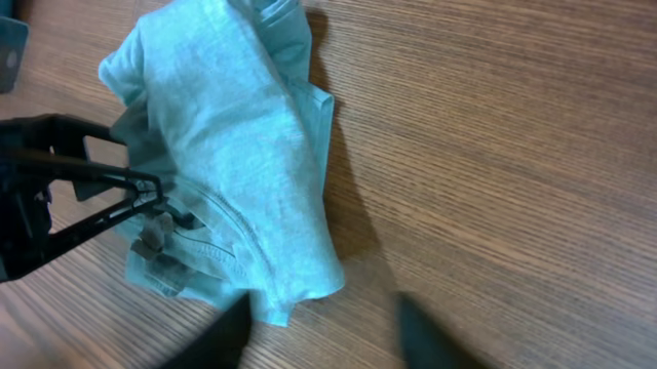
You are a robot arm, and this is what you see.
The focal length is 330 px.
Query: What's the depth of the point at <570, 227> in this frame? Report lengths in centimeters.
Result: 18cm.
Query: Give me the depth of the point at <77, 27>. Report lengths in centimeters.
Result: 31cm.
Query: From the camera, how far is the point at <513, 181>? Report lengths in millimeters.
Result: 188mm.
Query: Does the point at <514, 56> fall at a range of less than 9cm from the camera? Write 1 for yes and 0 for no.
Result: 0
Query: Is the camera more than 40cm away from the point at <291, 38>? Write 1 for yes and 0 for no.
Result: 0
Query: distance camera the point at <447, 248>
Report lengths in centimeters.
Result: 20cm.
